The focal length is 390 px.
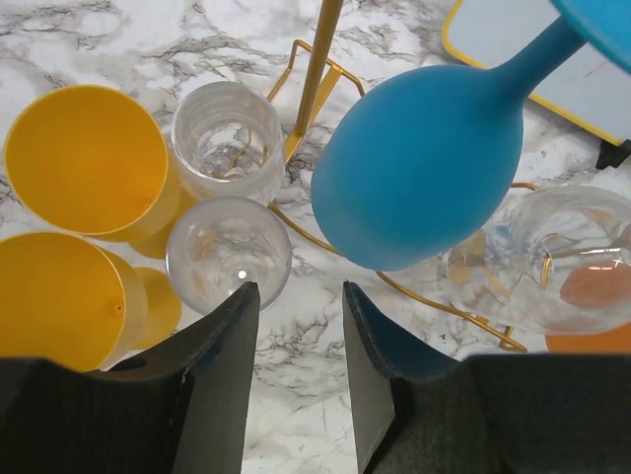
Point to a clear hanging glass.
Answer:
[552, 267]

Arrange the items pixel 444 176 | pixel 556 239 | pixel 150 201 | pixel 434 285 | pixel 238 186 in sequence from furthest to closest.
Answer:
pixel 434 285 > pixel 150 201 > pixel 238 186 > pixel 556 239 > pixel 444 176

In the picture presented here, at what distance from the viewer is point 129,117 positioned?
22.7 cm

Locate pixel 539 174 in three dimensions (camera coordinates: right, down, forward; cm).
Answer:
(25.2, -7.7, 43.7)

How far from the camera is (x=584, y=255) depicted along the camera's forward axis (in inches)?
6.13

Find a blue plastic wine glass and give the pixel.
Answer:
(419, 168)

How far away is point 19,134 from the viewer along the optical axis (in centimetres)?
20.5

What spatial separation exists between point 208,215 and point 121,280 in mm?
67

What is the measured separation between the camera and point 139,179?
0.976ft

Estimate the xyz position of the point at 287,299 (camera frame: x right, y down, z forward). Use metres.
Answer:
(-0.030, 0.056, 0.373)

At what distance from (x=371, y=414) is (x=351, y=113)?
119 millimetres

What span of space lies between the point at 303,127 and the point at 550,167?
30.0 centimetres

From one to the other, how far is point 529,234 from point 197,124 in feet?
0.575

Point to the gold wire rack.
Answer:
(317, 59)

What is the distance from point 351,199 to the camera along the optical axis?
156 mm

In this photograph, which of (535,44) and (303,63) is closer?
(535,44)

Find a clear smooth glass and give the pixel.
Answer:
(229, 252)

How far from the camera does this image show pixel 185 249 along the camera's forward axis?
0.169 m

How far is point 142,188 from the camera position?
30.6cm

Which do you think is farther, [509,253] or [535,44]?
[509,253]

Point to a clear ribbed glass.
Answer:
[227, 138]

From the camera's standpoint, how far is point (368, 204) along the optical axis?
0.149 meters
